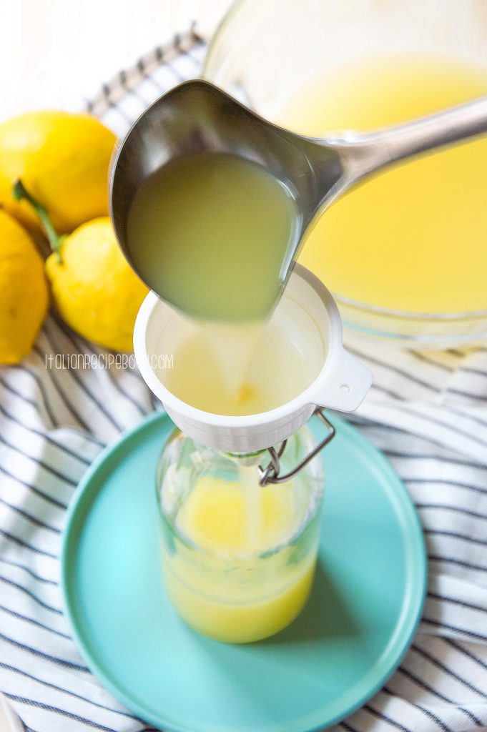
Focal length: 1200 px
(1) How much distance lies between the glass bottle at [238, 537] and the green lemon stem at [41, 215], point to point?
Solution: 20.7 cm
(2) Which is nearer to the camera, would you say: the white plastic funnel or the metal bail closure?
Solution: the white plastic funnel
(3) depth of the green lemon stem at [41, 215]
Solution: 64.0 cm
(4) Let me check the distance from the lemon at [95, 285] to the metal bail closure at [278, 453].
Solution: 14.8 cm
